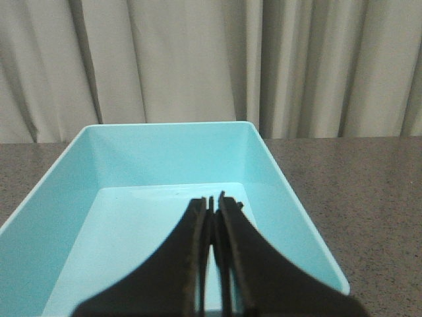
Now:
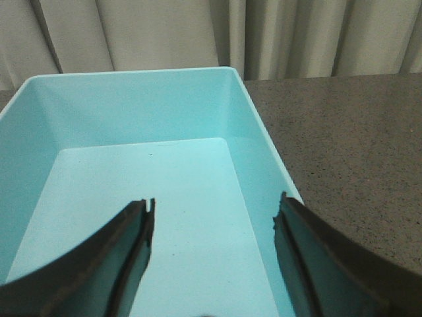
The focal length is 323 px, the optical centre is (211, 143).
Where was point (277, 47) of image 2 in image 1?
[287, 111]
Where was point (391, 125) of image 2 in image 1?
[392, 177]
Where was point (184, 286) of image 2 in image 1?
[207, 297]
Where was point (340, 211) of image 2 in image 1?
[345, 244]
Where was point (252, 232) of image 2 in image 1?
hidden
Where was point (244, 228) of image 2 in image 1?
hidden
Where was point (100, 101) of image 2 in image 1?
[139, 147]
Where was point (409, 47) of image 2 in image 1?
[407, 113]
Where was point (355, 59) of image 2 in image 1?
[357, 122]
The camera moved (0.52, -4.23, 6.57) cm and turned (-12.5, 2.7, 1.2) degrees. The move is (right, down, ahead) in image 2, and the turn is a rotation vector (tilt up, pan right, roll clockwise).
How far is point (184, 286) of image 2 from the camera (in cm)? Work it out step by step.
In image 1: (207, 297)
Lens distortion: small
Corrected for the turn = (207, 297) rotated by (12.5, -2.7, -1.2) degrees = (195, 218)
Parallax in y = 218 − 286 = -68 px
Pixels from centre = 218 − 143 = 75 px
Depth = (focal length × move down − pixels from centre × move ahead) ÷ parallax = (323 × (-4.23) − 75 × 6.57) ÷ (-68) = (-1366.29 − 492.75) ÷ (-68) = -1859.04 ÷ (-68) = 27.3 cm
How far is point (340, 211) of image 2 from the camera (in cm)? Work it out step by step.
In image 1: (345, 244)
Lens distortion: small
Corrected for the turn = (345, 244) rotated by (12.5, -2.7, -1.2) degrees = (324, 167)
Parallax in y = 167 − 211 = -44 px
Pixels from centre = 167 − 143 = 24 px
Depth = (focal length × move down − pixels from centre × move ahead) ÷ parallax = (323 × (-4.23) − 24 × 6.57) ÷ (-44) = (-1366.29 − 157.68) ÷ (-44) = -1523.97 ÷ (-44) = 34.6 cm
